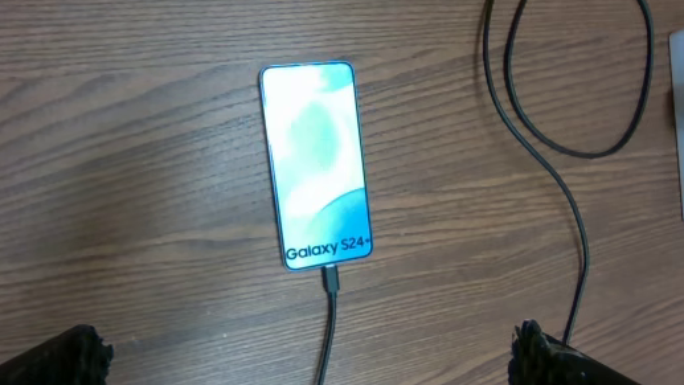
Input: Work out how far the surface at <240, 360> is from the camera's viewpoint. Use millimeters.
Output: 331 millimeters.
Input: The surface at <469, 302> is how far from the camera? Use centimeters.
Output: 40.1 centimeters.
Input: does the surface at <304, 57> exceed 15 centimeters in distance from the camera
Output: Yes.
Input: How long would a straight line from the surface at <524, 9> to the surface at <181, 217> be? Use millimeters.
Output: 355 millimeters.
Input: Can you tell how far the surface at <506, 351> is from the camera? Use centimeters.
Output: 41.8 centimeters.
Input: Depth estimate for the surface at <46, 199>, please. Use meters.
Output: 0.280 meters.
